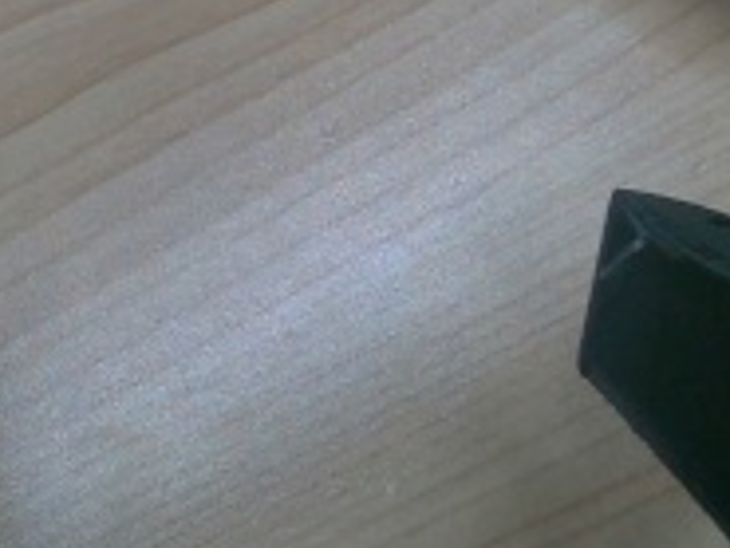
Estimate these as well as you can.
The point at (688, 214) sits 10 cm from the camera.
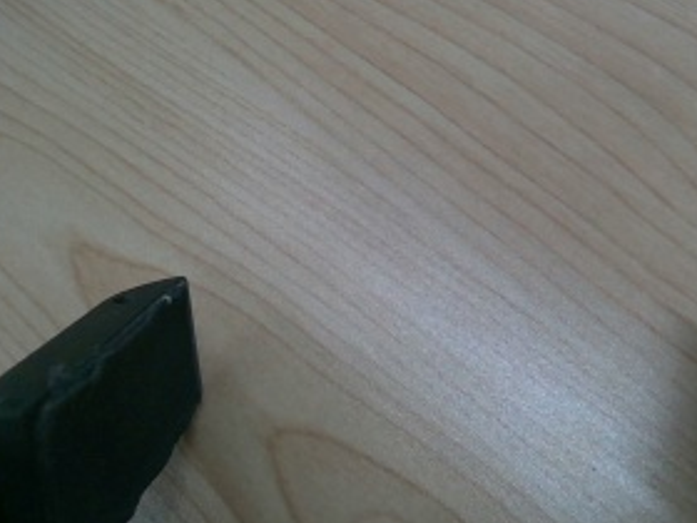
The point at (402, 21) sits 14 cm from the camera.
